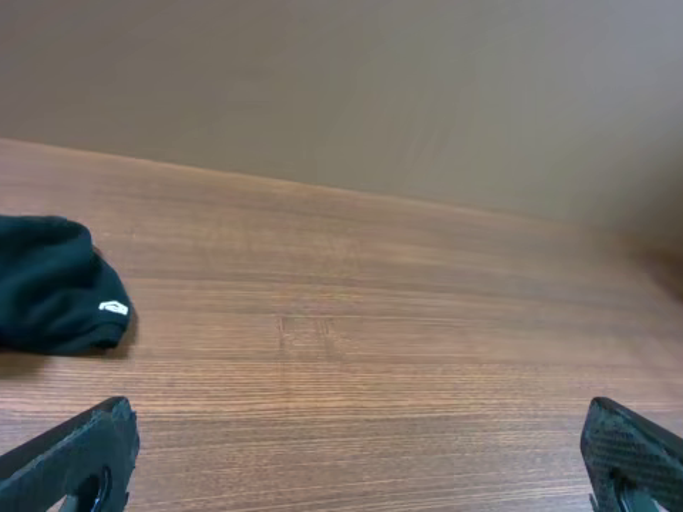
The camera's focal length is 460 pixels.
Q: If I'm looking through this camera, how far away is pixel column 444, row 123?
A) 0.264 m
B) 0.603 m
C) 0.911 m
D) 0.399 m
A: B
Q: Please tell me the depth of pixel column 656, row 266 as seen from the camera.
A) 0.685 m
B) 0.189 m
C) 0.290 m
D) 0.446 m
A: A
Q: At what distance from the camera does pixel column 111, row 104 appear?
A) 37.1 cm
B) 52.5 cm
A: B
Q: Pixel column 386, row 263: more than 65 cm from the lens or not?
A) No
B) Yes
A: A
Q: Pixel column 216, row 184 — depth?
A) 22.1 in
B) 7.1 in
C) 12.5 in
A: A
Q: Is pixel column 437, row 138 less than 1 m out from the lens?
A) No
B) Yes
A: B
